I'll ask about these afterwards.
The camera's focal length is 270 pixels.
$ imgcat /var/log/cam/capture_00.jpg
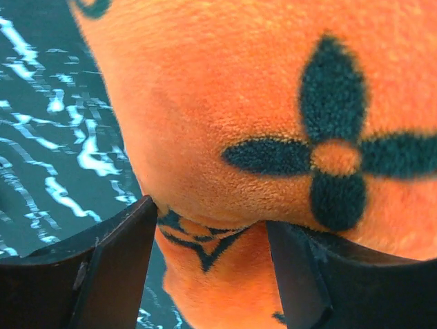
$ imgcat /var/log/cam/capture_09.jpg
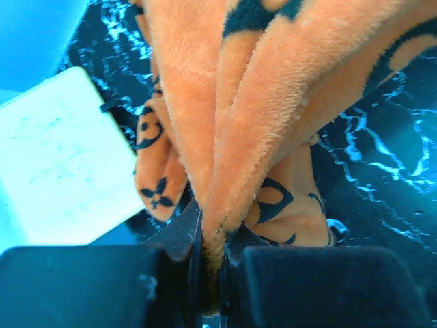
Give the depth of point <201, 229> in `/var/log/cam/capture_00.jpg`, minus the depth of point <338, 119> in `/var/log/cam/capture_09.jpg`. -0.178 m
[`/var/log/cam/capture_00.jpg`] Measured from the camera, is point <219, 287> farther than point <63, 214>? No
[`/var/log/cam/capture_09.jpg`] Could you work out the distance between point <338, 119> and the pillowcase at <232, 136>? Roughly 0.262 m
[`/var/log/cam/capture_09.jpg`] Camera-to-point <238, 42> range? Roughly 0.098 m
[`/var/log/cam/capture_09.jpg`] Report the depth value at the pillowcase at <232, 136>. Roughly 0.094 m
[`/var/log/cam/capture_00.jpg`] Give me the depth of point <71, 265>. Roughly 0.059 m
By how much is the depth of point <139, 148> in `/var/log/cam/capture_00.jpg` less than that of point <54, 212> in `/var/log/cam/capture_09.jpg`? 0.292 m
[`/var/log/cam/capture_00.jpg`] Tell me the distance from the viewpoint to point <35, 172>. Roughly 0.261 m
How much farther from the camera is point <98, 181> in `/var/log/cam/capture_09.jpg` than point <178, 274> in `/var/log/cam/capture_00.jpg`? 0.271 m
